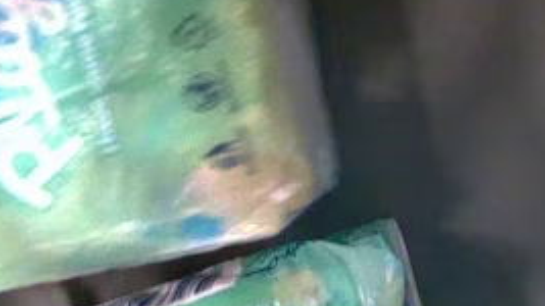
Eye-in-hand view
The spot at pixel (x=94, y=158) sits 95 millimetres from the camera.
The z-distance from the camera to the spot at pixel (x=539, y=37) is 97 millimetres.
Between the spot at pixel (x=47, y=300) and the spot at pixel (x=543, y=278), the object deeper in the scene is the spot at pixel (x=47, y=300).
